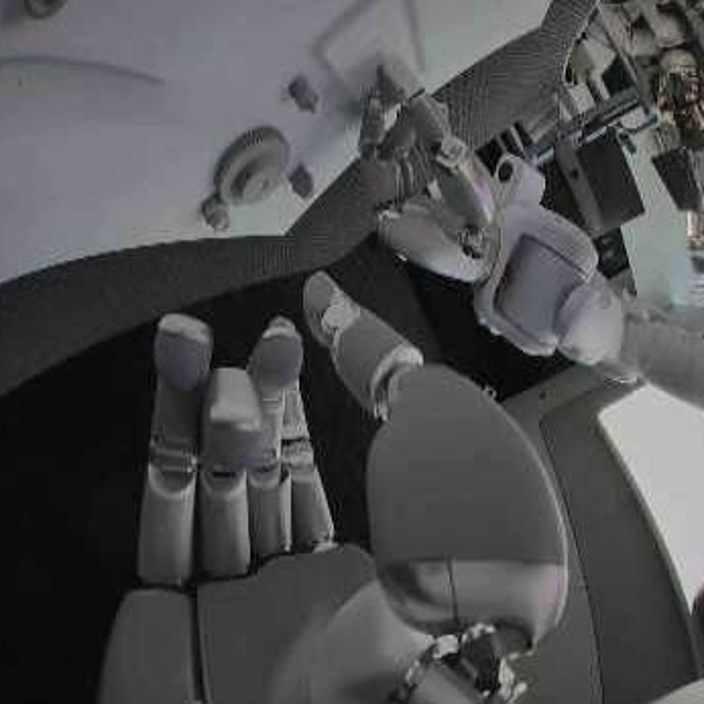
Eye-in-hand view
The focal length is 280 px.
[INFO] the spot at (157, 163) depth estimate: 0.125 m
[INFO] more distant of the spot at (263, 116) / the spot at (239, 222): the spot at (239, 222)
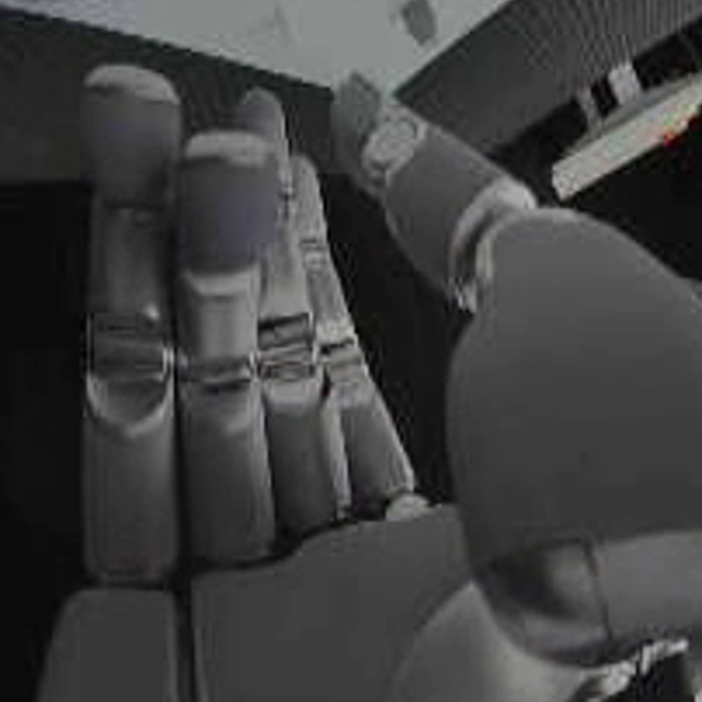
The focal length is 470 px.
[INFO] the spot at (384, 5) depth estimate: 0.245 m
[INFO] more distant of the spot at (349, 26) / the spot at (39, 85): the spot at (349, 26)
